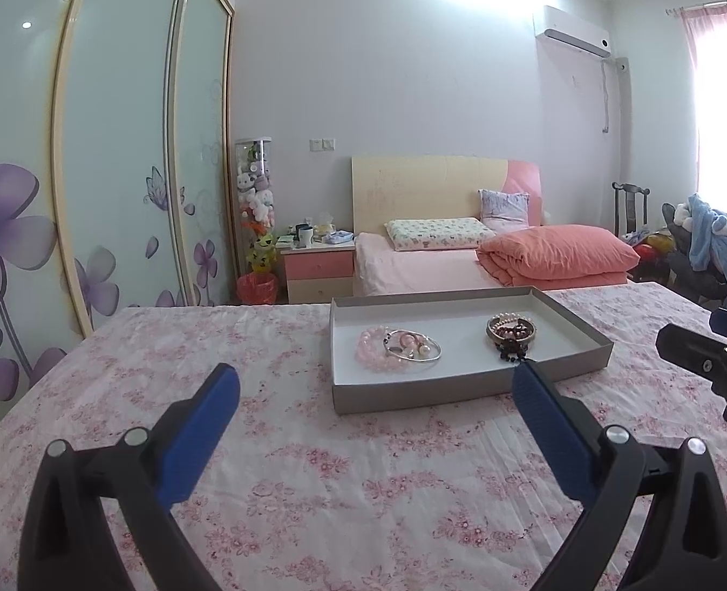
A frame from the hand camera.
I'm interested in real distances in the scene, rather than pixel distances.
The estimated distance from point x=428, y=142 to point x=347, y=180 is 0.65 m.
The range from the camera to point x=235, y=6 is 1.64 m.
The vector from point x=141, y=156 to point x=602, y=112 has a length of 3.53 m.
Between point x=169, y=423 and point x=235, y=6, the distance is 2.86 m.
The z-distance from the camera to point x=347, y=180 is 2.25 m.
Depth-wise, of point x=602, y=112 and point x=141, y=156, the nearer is point x=141, y=156.
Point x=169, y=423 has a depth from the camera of 0.07 m.
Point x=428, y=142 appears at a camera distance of 2.20 m.
